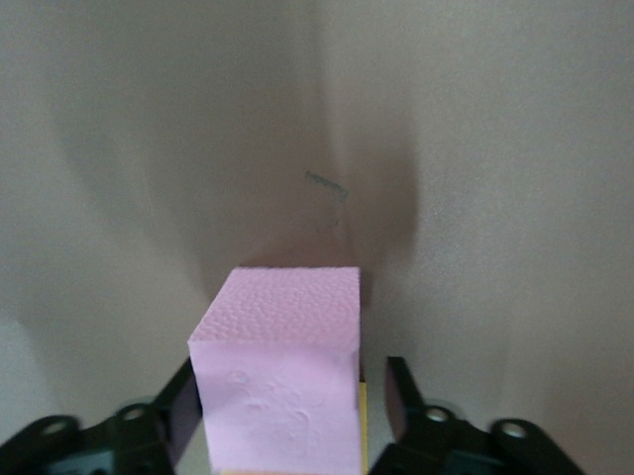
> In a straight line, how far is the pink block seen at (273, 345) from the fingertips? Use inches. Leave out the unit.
1.8
